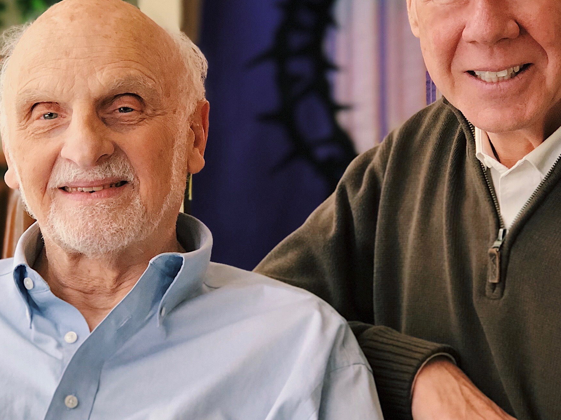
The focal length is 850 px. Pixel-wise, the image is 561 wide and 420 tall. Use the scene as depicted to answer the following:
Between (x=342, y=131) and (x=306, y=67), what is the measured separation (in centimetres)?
29

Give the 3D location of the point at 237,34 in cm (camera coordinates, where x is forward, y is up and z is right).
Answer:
(321, 67, -17)

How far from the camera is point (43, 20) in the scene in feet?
4.19

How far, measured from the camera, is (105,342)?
1.19 meters

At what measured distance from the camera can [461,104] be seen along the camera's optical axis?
128 centimetres

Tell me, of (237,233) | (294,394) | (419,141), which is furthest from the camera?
(237,233)

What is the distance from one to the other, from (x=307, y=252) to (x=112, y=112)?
0.46m

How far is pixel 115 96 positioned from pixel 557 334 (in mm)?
725

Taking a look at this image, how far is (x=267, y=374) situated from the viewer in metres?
1.20

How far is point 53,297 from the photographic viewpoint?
1233 millimetres

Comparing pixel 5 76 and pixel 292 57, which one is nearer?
pixel 5 76

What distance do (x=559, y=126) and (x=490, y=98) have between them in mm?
121

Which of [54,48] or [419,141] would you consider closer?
[54,48]

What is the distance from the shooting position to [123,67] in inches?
49.2

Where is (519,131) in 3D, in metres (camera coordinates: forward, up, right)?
(1.29, 0.12, 0.36)

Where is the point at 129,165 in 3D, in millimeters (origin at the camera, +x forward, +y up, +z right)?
(1254, 66, -224)

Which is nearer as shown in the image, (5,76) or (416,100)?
(5,76)

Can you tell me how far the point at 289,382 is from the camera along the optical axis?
3.84 feet

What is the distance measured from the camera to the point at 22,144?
4.12 feet

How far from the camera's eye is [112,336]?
3.92ft

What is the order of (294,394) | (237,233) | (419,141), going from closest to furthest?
(294,394)
(419,141)
(237,233)

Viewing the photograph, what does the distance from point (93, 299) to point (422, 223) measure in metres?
0.55

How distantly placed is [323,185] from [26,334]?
2142 mm
